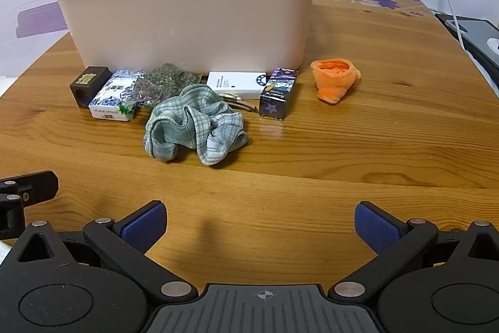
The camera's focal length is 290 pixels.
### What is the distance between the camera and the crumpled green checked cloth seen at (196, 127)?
Approximately 21.8 centimeters.

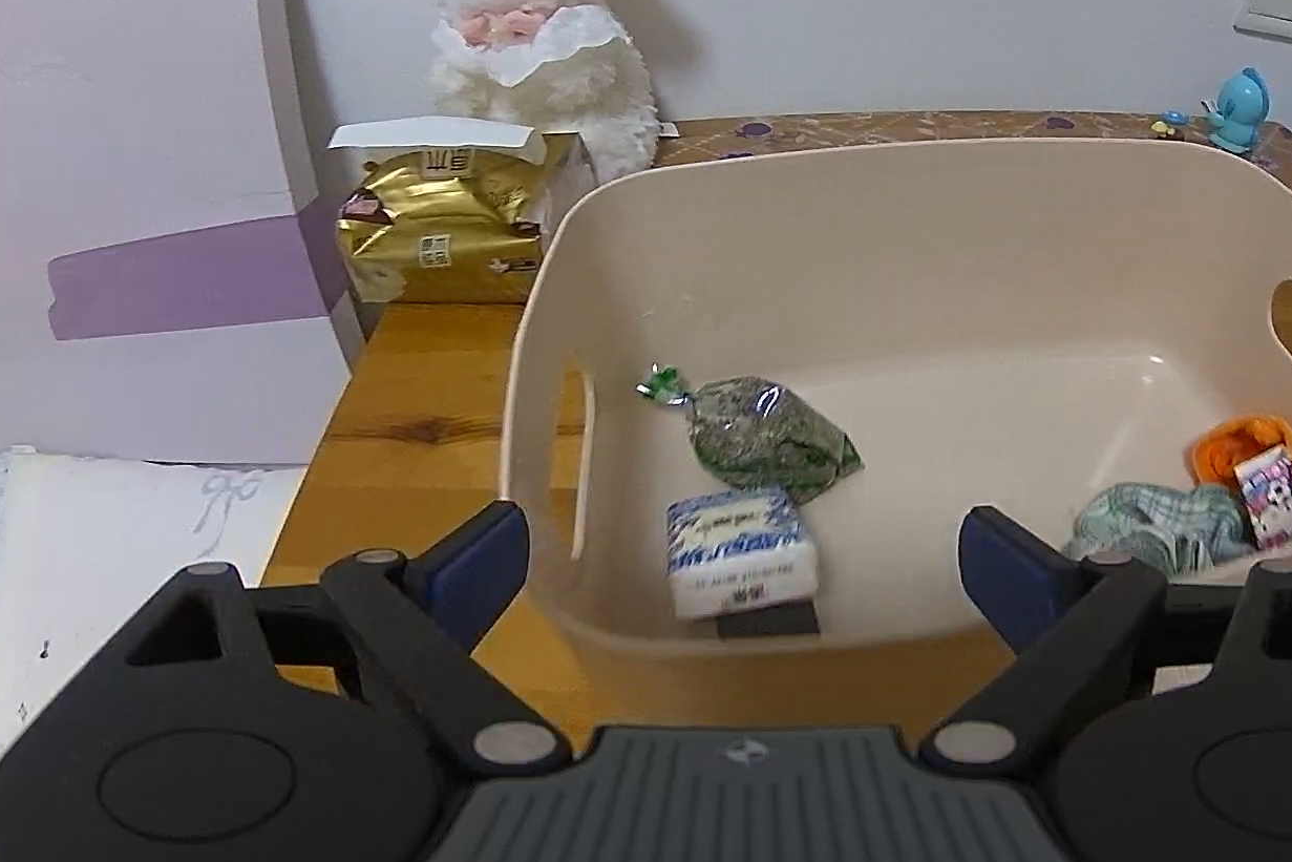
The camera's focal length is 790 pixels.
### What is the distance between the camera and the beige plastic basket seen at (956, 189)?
Approximately 31.4 centimeters.

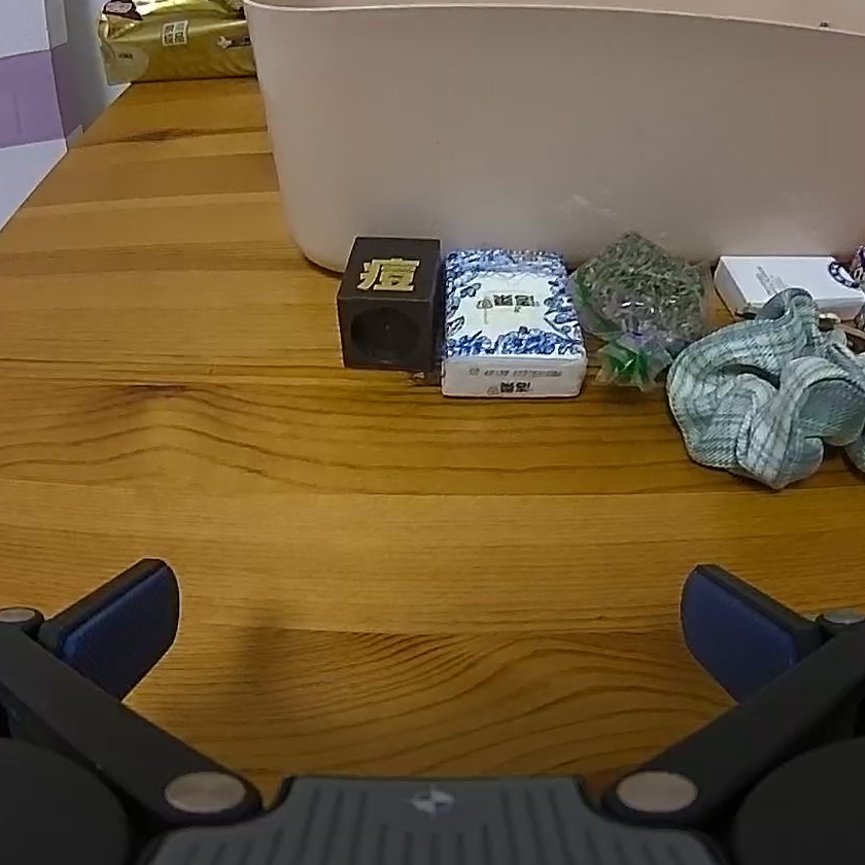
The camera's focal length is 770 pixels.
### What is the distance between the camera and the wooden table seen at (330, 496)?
Approximately 23.5 centimeters.

